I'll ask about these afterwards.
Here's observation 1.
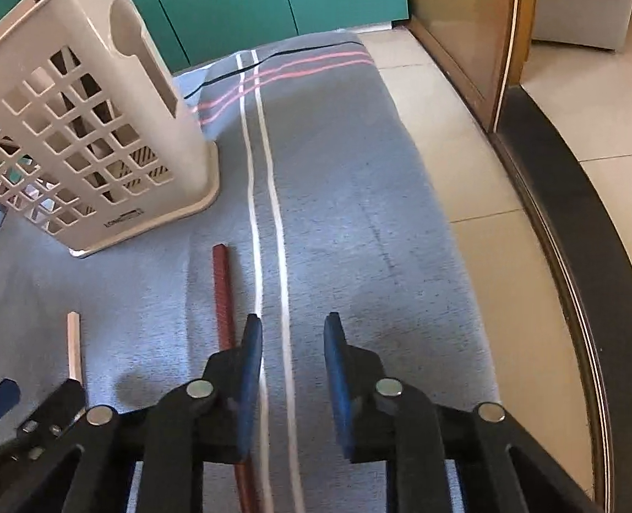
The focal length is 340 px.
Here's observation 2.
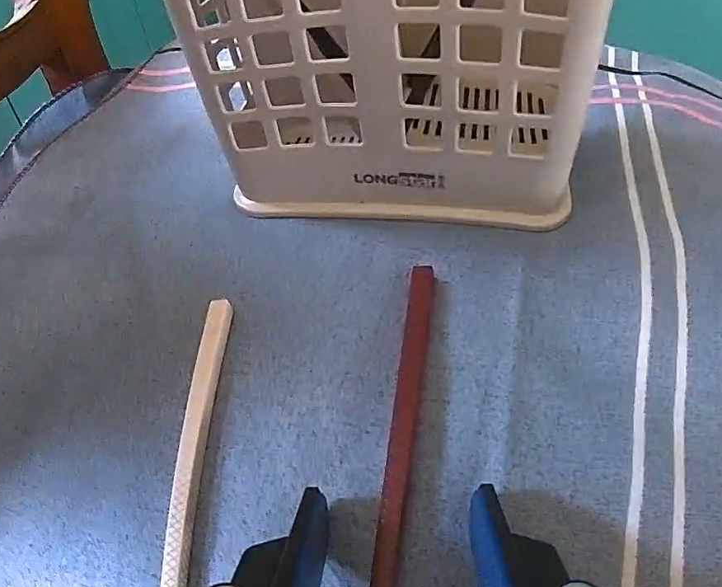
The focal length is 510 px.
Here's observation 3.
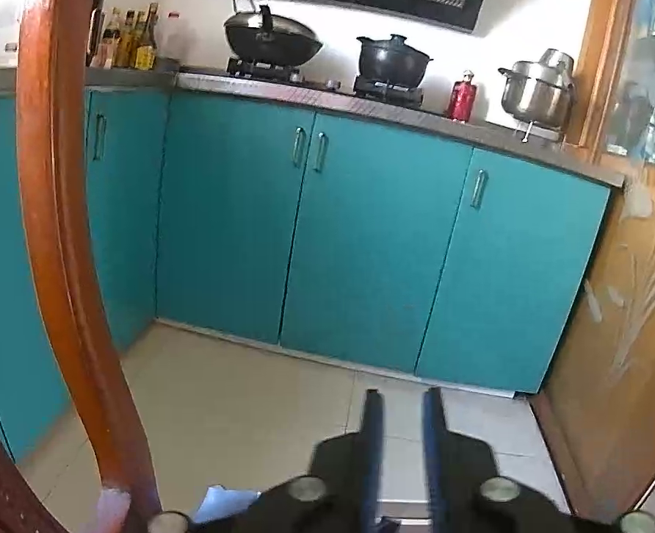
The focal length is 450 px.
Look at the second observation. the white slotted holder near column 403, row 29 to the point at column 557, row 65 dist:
4.6cm.
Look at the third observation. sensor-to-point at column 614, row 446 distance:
82.7cm.
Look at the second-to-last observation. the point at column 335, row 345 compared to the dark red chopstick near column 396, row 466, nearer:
The dark red chopstick near column 396, row 466.
